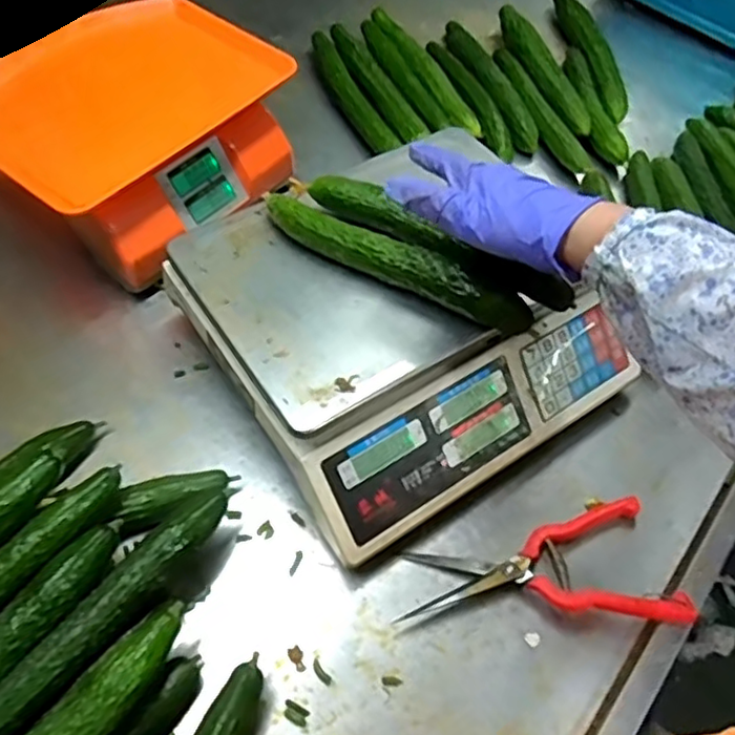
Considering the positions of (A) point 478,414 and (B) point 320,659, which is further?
(A) point 478,414

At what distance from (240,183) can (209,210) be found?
46mm

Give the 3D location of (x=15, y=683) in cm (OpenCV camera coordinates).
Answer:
(-22.4, 20.1, 42.6)

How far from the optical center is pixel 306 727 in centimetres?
47.6

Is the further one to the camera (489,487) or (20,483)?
(489,487)

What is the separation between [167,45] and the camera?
0.708 metres

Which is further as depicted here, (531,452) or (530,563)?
(531,452)

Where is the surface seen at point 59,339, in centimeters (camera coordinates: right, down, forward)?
(-30.4, -2.7, 66.2)

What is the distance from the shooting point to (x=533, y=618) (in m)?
0.528

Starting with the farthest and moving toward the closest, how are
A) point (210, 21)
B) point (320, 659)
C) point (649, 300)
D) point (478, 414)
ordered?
1. point (210, 21)
2. point (478, 414)
3. point (320, 659)
4. point (649, 300)

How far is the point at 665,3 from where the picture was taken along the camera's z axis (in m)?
0.997

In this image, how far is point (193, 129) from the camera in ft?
2.174

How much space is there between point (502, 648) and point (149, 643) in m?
0.260

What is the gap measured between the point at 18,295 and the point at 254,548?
0.380m

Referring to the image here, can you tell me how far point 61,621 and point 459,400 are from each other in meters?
0.331

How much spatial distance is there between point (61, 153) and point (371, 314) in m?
0.335

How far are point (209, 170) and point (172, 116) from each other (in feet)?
0.203

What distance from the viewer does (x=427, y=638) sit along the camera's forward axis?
1.686 ft

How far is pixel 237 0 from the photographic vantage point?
1028 millimetres

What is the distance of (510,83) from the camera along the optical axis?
859mm

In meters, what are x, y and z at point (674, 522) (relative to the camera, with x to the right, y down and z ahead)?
(0.265, 0.134, 0.577)

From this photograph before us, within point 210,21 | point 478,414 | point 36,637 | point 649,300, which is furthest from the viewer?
point 210,21

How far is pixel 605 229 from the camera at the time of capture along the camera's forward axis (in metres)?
0.410
